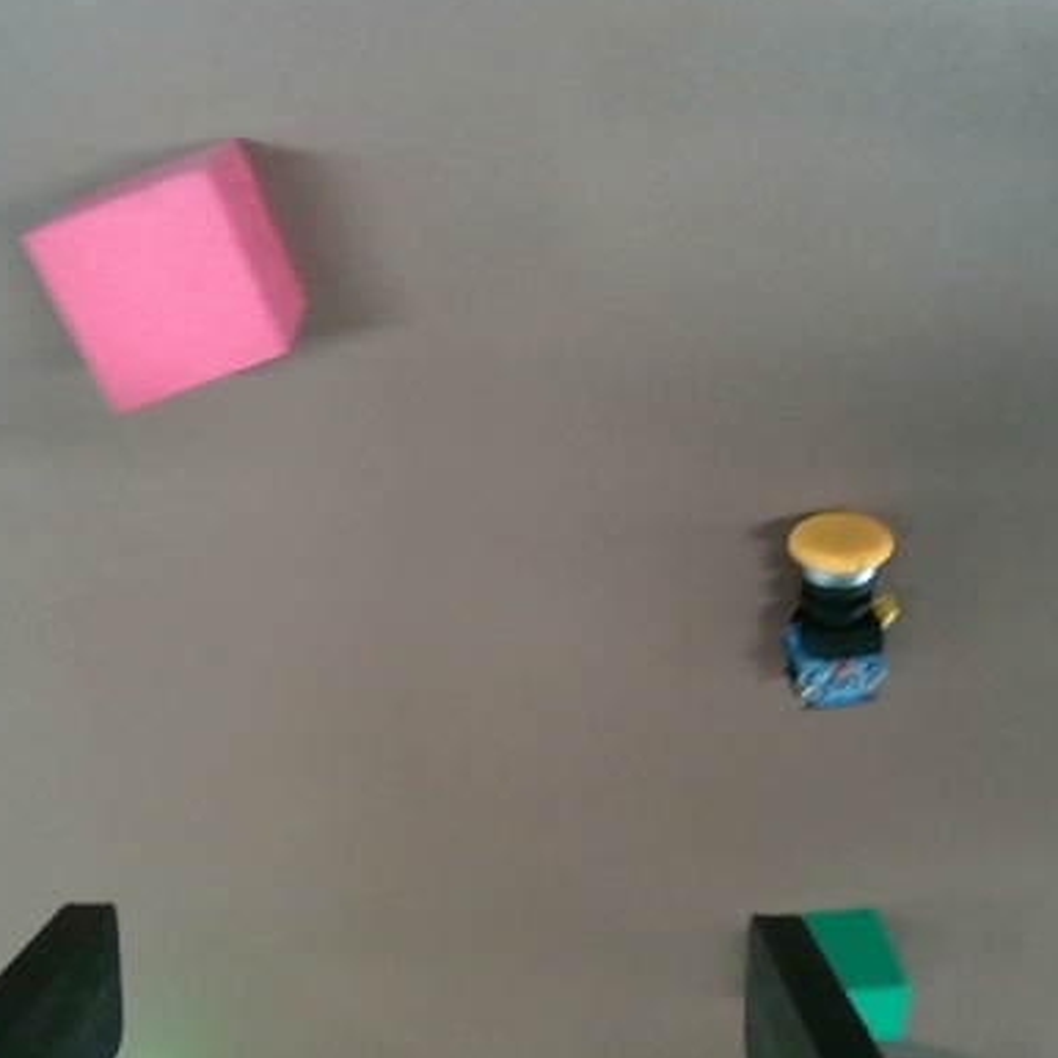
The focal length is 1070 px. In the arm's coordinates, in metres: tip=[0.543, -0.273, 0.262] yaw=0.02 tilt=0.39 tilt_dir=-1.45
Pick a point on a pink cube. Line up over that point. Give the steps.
Pink cube: at (172, 282)
Where the gripper would land: (439, 405)
Offset right in the picture ≈ -0.076 m
Offset up in the picture ≈ 0.063 m
Picture right, in the arm's axes = (cos(yaw), sin(yaw)) = (cos(0.02), sin(0.02)) = (1.000, 0.020)
Picture up, in the arm's axes = (-sin(yaw), cos(yaw)) = (-0.020, 1.000)
Move = offset right × picture right + offset up × picture up = -0.076 × (1.000, 0.020) + 0.063 × (-0.020, 1.000) = (-0.077, 0.061) m
New position = tip + move = (0.543, -0.273) + (-0.077, 0.061) = (0.466, -0.212) m
Length of the move = √((-0.077)² + 0.061²) = 0.098 m
Lined up before the move (within 0.02 m)? 0.098 ≥ 0.02, so no
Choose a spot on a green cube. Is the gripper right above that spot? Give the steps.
Green cube: at (852, 935)
Where the gripper would land: (439, 405)
Offset right in the picture ≈ 0.196 m
Offset up in the picture ≈ -0.285 m
Picture right, in the arm's axes = (cos(yaw), sin(yaw)) = (cos(0.02), sin(0.02)) = (1.000, 0.020)
Picture up, in the arm's axes = (-sin(yaw), cos(yaw)) = (-0.020, 1.000)
Move = offset right × picture right + offset up × picture up = 0.196 × (1.000, 0.020) + (-0.285) × (-0.020, 1.000) = (0.202, -0.281) m
New position = tip + move = (0.543, -0.273) + (0.202, -0.281) = (0.745, -0.554) m
Length of the move = √(0.202² + (-0.281)²) = 0.346 m
Lined up (within 0.02 m)? 0.346 ≥ 0.02, so no
